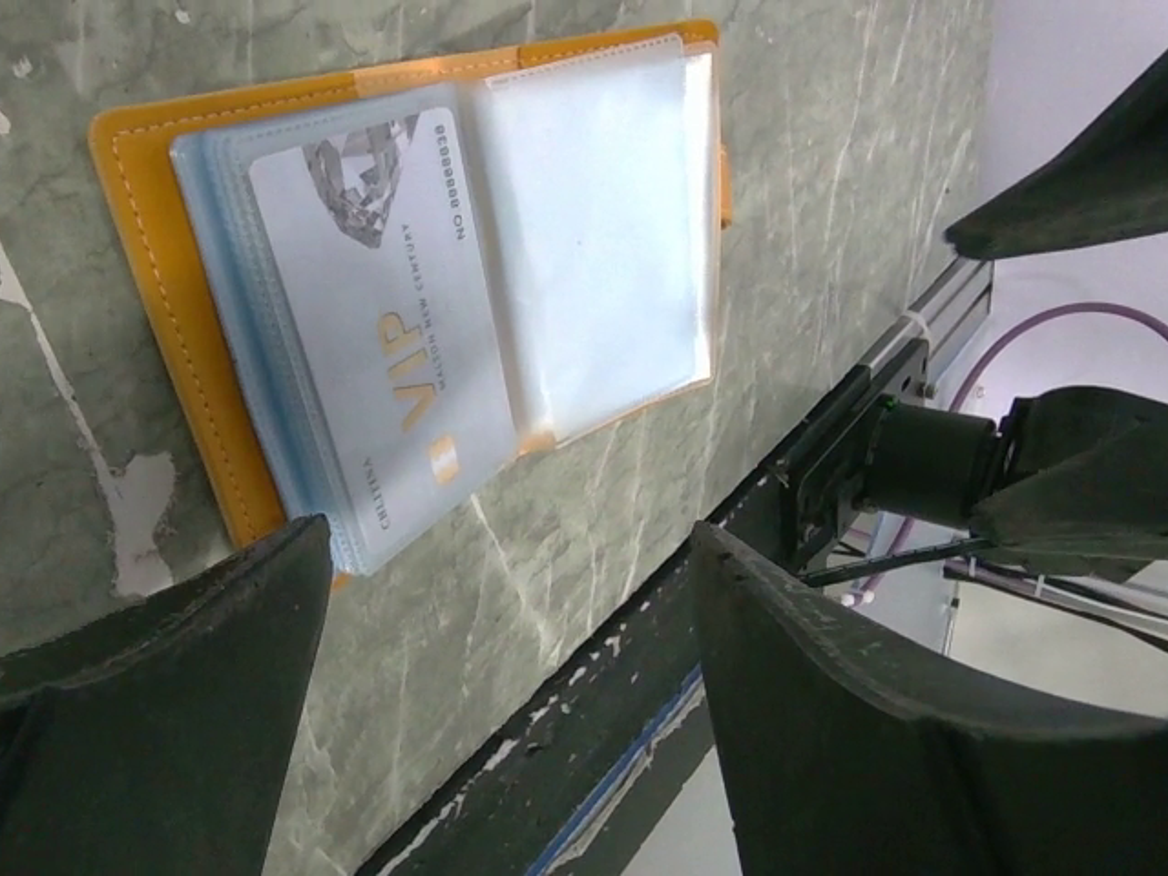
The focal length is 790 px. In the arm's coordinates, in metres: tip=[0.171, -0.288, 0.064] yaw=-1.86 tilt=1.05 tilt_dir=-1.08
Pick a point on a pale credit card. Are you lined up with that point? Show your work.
Pale credit card: at (362, 192)
Spot straight below the gripper: (378, 496)
Error right in the image ≈ -0.002 m
Error up in the image ≈ 0.063 m
Image right, in the arm's axes = (cos(yaw), sin(yaw)) = (cos(-1.86), sin(-1.86)) = (-0.285, -0.958)
Image up, in the arm's axes = (-sin(yaw), cos(yaw)) = (0.958, -0.285)
Move = error right × image right + error up × image up = -0.002 × (-0.285, -0.958) + 0.063 × (0.958, -0.285) = (0.061, -0.016) m
New position = tip + move = (0.171, -0.288) + (0.061, -0.016) = (0.232, -0.304) m
Length of the move = √(0.061² + (-0.016)²) = 0.063 m
Lined up (within 0.02 m)? 0.063 ≥ 0.02, so no
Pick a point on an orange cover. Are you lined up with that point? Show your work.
Orange cover: at (135, 132)
Spot straight below the gripper: (378, 496)
Error right in the image ≈ -0.043 m
Error up in the image ≈ 0.071 m
Image right, in the arm's axes = (cos(yaw), sin(yaw)) = (cos(-1.86), sin(-1.86)) = (-0.285, -0.958)
Image up, in the arm's axes = (-sin(yaw), cos(yaw)) = (0.958, -0.285)
Move = error right × image right + error up × image up = -0.043 × (-0.285, -0.958) + 0.071 × (0.958, -0.285) = (0.080, 0.021) m
New position = tip + move = (0.171, -0.288) + (0.080, 0.021) = (0.251, -0.267) m
Length of the move = √(0.080² + 0.021²) = 0.083 m
Lined up (within 0.02 m)? 0.083 ≥ 0.02, so no
